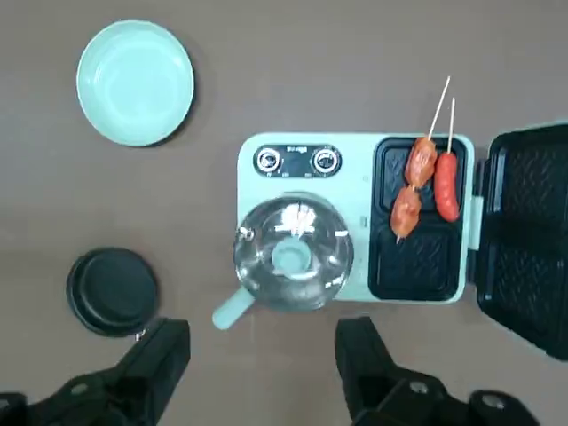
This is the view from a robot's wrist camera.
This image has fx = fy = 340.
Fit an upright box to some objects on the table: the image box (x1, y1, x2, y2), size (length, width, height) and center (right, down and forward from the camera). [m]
- mint green plate: [76, 20, 194, 146]; [0.195, 0.190, 0.022]; [-0.243, -0.211, 0.571] m

